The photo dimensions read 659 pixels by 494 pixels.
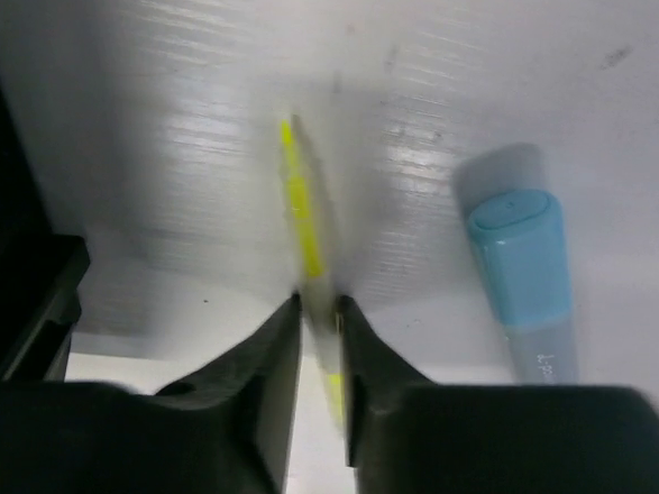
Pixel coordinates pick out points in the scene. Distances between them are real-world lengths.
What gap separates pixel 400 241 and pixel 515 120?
0.046 m

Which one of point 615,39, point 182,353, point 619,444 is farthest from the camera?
point 182,353

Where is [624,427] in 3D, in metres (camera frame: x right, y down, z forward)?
(0.021, 0.013, 0.031)

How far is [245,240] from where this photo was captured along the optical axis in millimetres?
133

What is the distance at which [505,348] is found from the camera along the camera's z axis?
16.6cm

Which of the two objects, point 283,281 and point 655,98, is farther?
point 283,281

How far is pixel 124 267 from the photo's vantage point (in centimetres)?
14.0

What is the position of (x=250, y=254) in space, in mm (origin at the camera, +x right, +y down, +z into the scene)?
(-24, 2, 136)

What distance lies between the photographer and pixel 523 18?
9.5 centimetres

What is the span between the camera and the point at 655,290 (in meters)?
0.148

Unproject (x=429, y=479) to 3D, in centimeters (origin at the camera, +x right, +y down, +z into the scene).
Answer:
(0.7, 1.6, 2.9)

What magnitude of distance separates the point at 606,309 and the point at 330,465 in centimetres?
15.3

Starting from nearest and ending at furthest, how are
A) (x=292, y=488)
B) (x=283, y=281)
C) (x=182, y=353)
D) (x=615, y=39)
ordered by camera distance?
(x=615, y=39), (x=283, y=281), (x=182, y=353), (x=292, y=488)

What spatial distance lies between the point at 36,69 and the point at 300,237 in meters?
0.076

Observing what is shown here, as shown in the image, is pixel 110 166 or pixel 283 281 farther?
pixel 283 281

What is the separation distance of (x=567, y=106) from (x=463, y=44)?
32 mm

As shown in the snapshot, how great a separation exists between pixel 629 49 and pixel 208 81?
97 mm

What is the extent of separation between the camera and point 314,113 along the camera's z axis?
10.8 centimetres

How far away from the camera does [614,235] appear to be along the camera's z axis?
0.133m

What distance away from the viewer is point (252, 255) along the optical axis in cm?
13.7

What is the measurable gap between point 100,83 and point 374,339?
0.288ft

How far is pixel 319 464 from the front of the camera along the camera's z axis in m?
0.226

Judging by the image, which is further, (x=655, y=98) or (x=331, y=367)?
(x=331, y=367)
